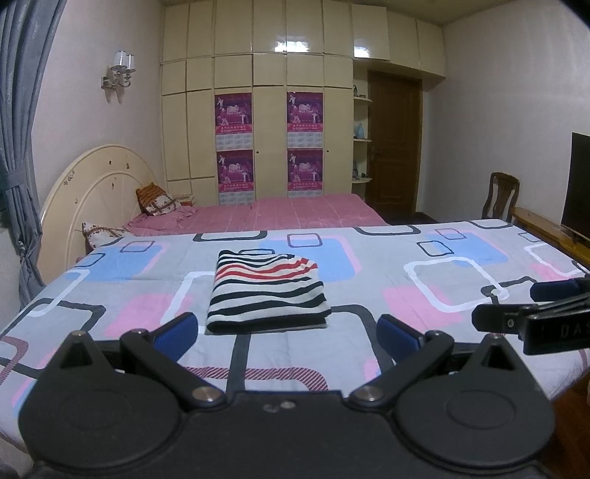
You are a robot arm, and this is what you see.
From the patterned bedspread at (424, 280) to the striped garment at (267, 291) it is 0.4 m.
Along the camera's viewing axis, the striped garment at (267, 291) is 0.5 m out.
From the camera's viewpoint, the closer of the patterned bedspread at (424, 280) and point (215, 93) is the patterned bedspread at (424, 280).
